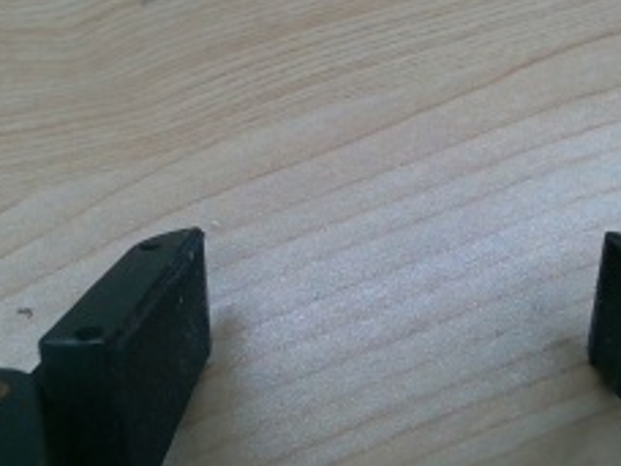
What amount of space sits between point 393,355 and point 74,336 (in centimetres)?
5.9

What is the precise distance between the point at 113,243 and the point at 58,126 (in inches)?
1.35

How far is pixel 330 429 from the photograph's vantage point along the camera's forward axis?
101 mm

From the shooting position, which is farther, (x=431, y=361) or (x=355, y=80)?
(x=355, y=80)

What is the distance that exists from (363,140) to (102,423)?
0.275 ft

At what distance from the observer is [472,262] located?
0.115 metres

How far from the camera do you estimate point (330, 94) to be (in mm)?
137

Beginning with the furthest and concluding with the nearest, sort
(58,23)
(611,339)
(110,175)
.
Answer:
(58,23)
(110,175)
(611,339)

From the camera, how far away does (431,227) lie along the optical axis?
119 mm

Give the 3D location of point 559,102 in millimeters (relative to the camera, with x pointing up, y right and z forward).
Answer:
(30, 57, 133)

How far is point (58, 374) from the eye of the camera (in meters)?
0.065

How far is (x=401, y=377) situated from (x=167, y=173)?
0.213 ft

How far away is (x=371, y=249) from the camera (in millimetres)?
117

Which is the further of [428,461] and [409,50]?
[409,50]

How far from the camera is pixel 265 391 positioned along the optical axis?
0.345ft

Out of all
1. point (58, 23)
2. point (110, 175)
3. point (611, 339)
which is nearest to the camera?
point (611, 339)

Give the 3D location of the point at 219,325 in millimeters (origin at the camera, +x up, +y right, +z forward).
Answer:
(-17, -17, 112)

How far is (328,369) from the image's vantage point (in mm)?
106

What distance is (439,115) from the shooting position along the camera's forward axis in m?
0.132

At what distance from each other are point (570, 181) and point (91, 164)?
10.3 cm

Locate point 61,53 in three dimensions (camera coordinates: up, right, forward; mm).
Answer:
(44, -60, 147)

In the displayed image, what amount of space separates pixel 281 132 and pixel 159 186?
2.9 cm
